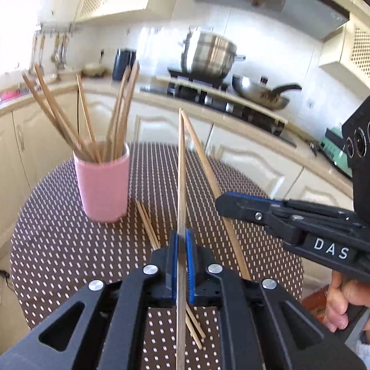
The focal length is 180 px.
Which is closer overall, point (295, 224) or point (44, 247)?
point (295, 224)

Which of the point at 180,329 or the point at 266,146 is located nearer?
the point at 180,329

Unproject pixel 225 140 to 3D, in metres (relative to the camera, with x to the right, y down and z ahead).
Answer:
(0.161, -0.178, 0.668)

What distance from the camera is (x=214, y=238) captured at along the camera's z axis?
29.0 cm

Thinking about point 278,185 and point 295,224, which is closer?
point 295,224

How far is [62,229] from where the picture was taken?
0.722ft

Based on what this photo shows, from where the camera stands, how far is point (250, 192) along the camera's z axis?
16.89 inches

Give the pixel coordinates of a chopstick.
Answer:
(182, 176)

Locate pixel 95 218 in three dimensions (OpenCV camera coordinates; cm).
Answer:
(-14.3, 5.2, 25.1)

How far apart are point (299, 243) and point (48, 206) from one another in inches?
13.81

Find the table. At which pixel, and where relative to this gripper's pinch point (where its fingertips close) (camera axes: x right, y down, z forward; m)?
(64, 242), offset (-0.174, 0.046, 0.077)

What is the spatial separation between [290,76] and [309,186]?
2.492 ft

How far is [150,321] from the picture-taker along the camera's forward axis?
16.0 centimetres

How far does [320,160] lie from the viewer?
25.69 inches

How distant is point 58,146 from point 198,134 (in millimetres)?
803

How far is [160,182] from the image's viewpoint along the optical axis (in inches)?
14.61

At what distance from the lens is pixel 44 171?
77.6 centimetres

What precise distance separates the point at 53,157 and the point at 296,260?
3.846 ft

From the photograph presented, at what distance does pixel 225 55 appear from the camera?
661 millimetres
